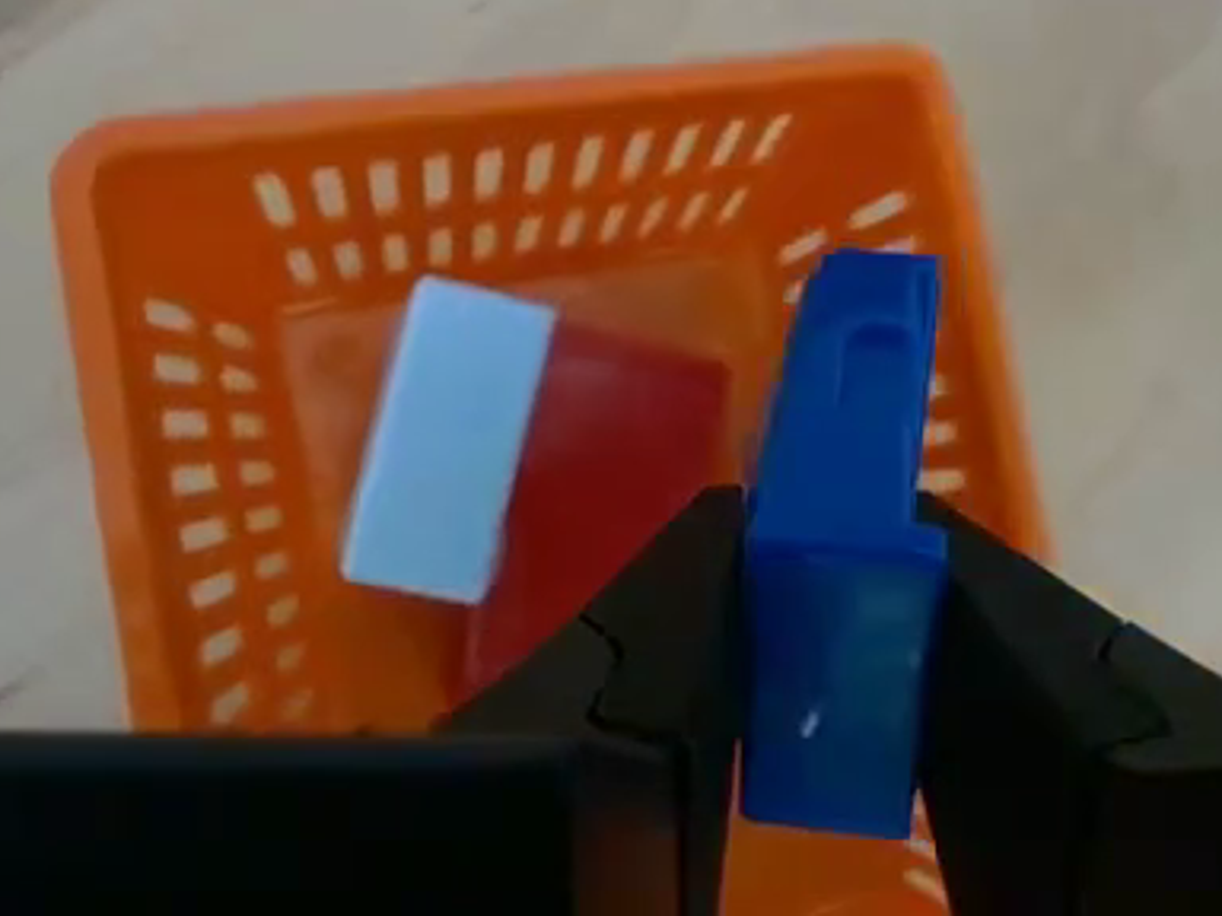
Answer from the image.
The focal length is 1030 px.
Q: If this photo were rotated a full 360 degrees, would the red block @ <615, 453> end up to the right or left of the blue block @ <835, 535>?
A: Left
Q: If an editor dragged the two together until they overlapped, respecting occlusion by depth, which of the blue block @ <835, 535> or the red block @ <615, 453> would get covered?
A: The red block
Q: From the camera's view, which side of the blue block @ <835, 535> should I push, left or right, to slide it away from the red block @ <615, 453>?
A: Left
